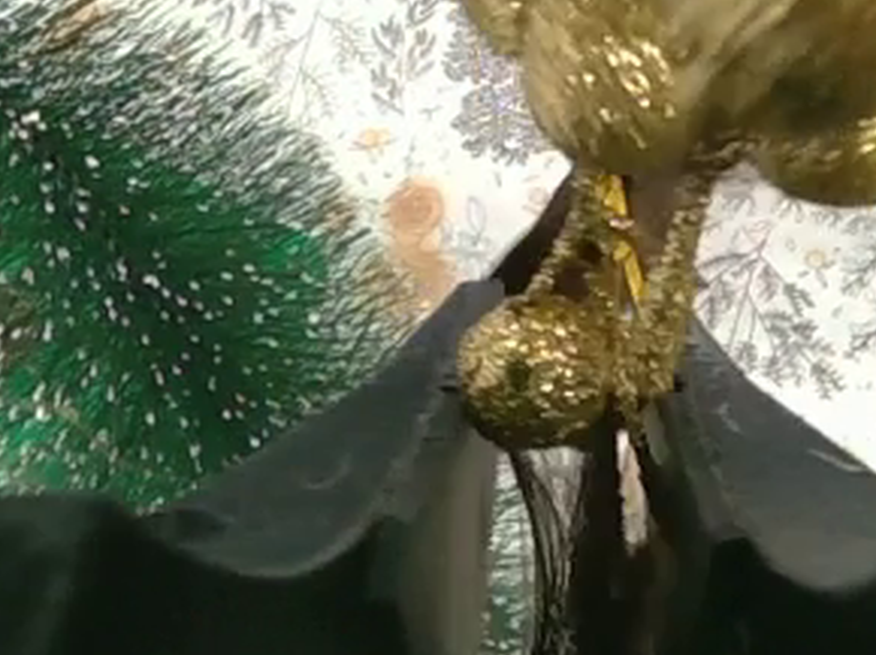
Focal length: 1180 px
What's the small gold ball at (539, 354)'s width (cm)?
1.5 centimeters.
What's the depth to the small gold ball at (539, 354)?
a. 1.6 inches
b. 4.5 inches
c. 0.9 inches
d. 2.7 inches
b.
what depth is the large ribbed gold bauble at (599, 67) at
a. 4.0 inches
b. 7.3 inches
a.
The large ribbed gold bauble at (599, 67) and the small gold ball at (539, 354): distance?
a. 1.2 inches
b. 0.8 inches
a.
